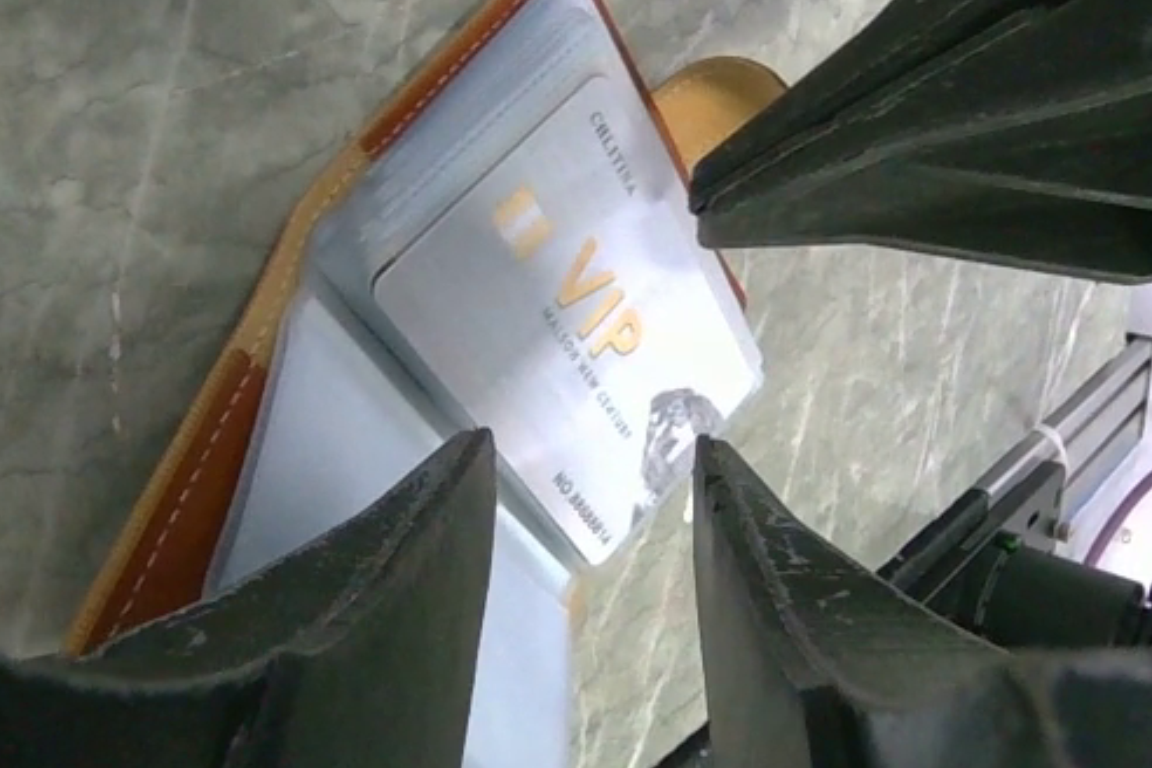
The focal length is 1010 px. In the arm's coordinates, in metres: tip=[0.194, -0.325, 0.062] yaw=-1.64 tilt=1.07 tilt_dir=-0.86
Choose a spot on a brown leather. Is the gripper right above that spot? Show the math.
Brown leather: pixel (151, 574)
Spot straight below the gripper: (451, 413)
Offset right in the picture ≈ -0.044 m
Offset up in the picture ≈ -0.018 m
Picture right, in the arm's axes = (cos(yaw), sin(yaw)) = (cos(-1.64), sin(-1.64)) = (-0.069, -0.998)
Picture up, in the arm's axes = (-sin(yaw), cos(yaw)) = (0.998, -0.069)
Move = offset right × picture right + offset up × picture up = -0.044 × (-0.069, -0.998) + (-0.018) × (0.998, -0.069) = (-0.015, 0.045) m
Target = tip + move = (0.194, -0.325) + (-0.015, 0.045) = (0.179, -0.280) m
Length of the move = √((-0.015)² + 0.045²) = 0.047 m
Lined up (within 0.02 m)? 0.047 ≥ 0.02, so no
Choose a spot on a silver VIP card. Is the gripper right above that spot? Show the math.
Silver VIP card: pixel (558, 303)
Spot straight below the gripper: (451, 413)
Offset right in the picture ≈ 0.022 m
Offset up in the picture ≈ 0.017 m
Picture right, in the arm's axes = (cos(yaw), sin(yaw)) = (cos(-1.64), sin(-1.64)) = (-0.069, -0.998)
Picture up, in the arm's axes = (-sin(yaw), cos(yaw)) = (0.998, -0.069)
Move = offset right × picture right + offset up × picture up = 0.022 × (-0.069, -0.998) + 0.017 × (0.998, -0.069) = (0.015, -0.023) m
Target = tip + move = (0.194, -0.325) + (0.015, -0.023) = (0.209, -0.348) m
Length of the move = √(0.015² + (-0.023)²) = 0.027 m
Lined up (within 0.02 m)? 0.027 ≥ 0.02, so no
